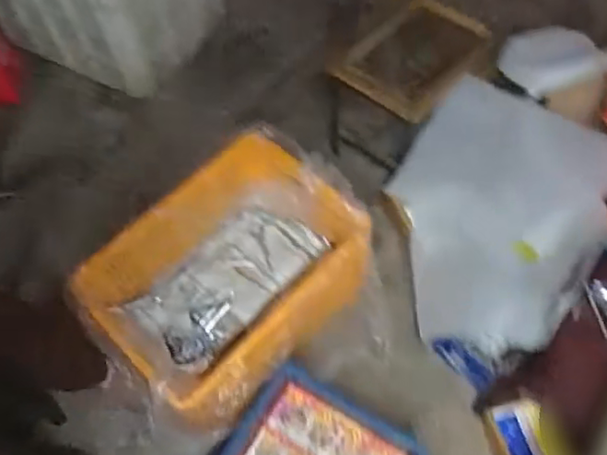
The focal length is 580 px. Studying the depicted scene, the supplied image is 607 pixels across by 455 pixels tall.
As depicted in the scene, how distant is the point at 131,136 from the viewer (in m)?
1.535

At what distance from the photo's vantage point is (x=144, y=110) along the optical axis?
1551 millimetres

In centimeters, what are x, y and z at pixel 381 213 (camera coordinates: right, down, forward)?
(17.8, -3.2, 130.4)

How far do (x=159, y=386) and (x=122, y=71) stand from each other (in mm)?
935

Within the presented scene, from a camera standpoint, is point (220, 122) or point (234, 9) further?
point (234, 9)

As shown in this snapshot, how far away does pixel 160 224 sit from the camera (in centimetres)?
110.1

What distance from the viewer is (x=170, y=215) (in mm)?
1107

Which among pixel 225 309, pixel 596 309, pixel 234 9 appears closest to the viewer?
pixel 596 309

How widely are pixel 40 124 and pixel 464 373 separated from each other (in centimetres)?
123.9

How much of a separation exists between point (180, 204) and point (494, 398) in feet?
2.298

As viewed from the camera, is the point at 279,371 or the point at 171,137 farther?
the point at 171,137

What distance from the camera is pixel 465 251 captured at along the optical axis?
111.5 centimetres

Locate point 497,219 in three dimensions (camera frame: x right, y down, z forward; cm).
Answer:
(37.4, -1.5, 110.7)

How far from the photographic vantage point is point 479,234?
3.674 ft

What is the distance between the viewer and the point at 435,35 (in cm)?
133.0

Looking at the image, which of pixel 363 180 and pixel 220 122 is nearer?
pixel 363 180

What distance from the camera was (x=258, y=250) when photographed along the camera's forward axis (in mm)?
1270

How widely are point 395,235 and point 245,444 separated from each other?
0.535 meters

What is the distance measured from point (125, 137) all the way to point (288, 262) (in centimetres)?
61.7

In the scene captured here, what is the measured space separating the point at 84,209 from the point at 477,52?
101.8cm

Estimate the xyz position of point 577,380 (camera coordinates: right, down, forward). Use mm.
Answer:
(440, 246, 923)

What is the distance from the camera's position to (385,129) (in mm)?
1352

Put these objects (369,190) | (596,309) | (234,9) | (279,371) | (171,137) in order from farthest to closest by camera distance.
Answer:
1. (234,9)
2. (171,137)
3. (369,190)
4. (279,371)
5. (596,309)
